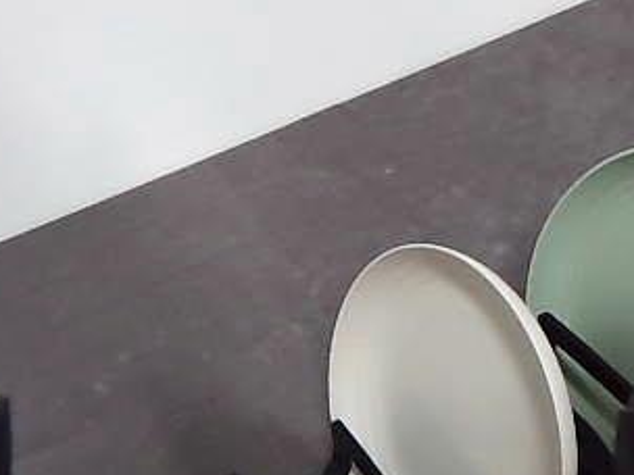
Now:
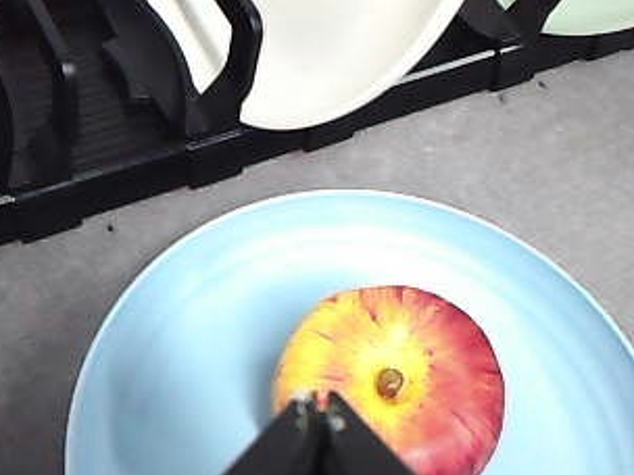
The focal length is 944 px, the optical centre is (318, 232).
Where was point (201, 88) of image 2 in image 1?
out of view
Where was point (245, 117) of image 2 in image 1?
out of view
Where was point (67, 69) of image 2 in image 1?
out of view
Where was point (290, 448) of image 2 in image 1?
on the gripper
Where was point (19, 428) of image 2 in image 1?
out of view
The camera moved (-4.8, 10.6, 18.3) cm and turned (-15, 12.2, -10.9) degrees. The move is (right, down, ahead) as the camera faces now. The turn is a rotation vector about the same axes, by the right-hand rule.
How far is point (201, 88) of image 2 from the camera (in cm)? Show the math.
Match in image 1: out of view, so can't triangulate
Depth ~ 39.0 cm
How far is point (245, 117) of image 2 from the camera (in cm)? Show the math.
Match in image 1: out of view, so can't triangulate
Depth ~ 37.4 cm
